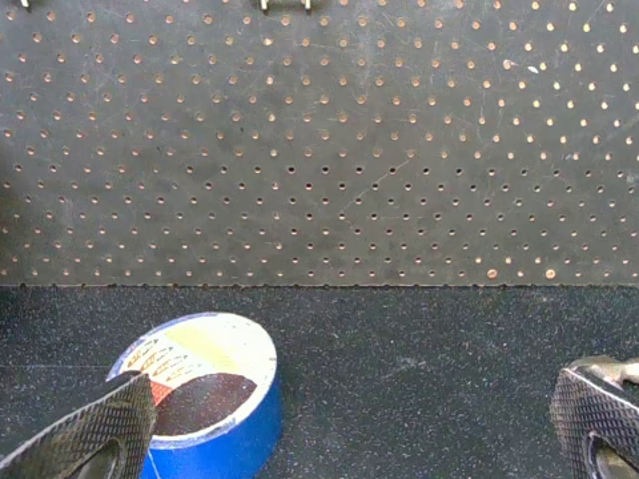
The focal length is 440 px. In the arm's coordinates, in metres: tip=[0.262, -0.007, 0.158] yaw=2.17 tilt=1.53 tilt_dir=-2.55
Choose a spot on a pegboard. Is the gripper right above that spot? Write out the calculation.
Pegboard: pixel (397, 160)
Where the gripper would land: below the image
Gap right in the image ≈ 0.029 m
Gap up in the image ≈ 0.244 m
Image right, in the arm's axes = (cos(yaw), sin(yaw)) = (cos(2.17), sin(2.17)) = (-0.564, 0.826)
Image up, in the arm's axes = (-sin(yaw), cos(yaw)) = (-0.826, -0.564)
Move = gap right * image right + gap up * image up = 0.029 * (-0.564, 0.826) + 0.244 * (-0.826, -0.564) = (-0.218, -0.114) m
Target = tip + move = (0.262, -0.007) + (-0.218, -0.114) = (0.044, -0.121) m
Distance to move = sqrt((-0.218)^2 + (-0.114)^2) = 0.246 m
Lined up (within 0.02 m)? 0.246 >= 0.02, so no
